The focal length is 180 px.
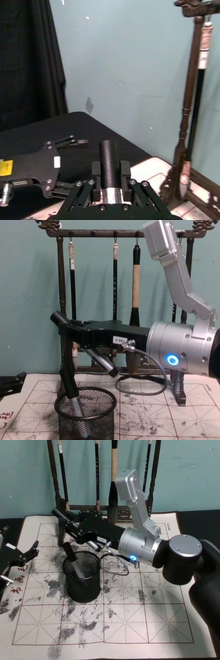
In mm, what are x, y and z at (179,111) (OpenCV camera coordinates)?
(149, 3, 393)

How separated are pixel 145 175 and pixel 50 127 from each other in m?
0.39

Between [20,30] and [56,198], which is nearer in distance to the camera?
[56,198]

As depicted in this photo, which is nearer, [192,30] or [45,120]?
[192,30]

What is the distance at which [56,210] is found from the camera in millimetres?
342

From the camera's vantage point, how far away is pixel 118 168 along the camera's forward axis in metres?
0.16

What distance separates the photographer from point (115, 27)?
49.2cm

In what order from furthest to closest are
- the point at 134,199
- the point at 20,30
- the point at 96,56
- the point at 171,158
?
the point at 20,30
the point at 96,56
the point at 171,158
the point at 134,199

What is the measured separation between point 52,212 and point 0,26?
76.3 cm

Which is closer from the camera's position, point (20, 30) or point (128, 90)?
point (128, 90)

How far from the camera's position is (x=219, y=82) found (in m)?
0.32

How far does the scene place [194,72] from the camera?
9.36 inches

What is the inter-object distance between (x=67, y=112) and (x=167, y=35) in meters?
0.67

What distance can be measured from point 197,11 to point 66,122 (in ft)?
1.88

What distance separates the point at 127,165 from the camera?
0.516 feet

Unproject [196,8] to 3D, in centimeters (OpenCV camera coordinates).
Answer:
(9.8, -11.4, 20.6)

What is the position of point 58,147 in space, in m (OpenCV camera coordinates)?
(-0.088, 0.064, 0.307)

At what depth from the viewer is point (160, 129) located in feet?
1.48

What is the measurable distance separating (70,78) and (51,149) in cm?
55.4

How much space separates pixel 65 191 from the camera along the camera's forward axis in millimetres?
255

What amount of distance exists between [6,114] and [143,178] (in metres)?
0.73

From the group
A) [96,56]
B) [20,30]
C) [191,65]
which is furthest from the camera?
[20,30]

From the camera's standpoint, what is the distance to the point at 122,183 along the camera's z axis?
0.15 meters
